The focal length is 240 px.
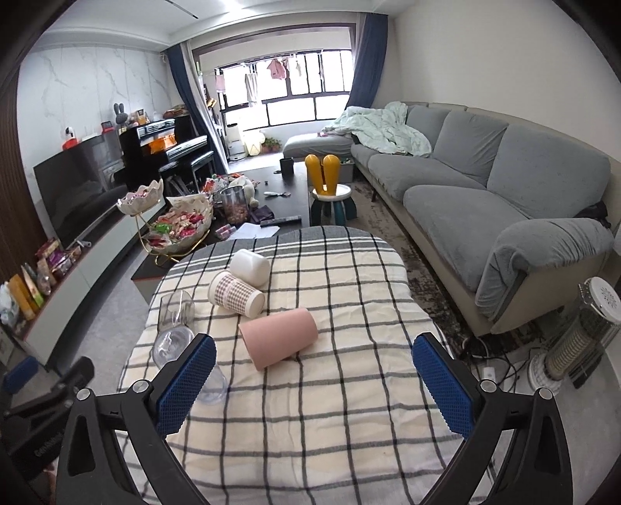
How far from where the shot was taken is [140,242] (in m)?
1.835

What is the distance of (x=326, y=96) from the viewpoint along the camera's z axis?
3792 millimetres

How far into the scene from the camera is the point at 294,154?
2.359 metres

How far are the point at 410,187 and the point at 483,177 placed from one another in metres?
0.563

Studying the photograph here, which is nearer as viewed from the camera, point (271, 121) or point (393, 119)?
point (393, 119)

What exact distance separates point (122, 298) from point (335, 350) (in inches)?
64.21

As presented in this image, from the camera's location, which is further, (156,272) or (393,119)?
(393,119)

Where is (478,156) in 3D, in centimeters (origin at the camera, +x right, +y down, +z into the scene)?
(106.1, -71.4, 114.5)

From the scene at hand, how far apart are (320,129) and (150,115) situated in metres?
3.214

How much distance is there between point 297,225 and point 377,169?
3.120 feet

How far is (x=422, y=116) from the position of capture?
182.0cm

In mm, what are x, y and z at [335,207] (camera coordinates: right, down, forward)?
(138, -389, 1512)

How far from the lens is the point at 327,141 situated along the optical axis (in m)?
2.274

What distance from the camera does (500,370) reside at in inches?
25.55

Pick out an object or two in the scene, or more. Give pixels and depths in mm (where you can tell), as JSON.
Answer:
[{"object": "heater", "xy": [582, 334]}, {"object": "checked paper cup", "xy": [236, 292], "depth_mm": 399}, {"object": "dark coffee table", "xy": [287, 187], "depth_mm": 1234}, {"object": "pink cup", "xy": [278, 337], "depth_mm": 317}, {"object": "grey sofa", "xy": [485, 187], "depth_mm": 1160}, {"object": "white cup", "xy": [250, 267], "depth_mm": 454}]

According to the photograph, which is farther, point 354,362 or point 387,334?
point 387,334

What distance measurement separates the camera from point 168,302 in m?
0.392

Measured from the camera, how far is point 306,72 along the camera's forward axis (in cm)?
340.0
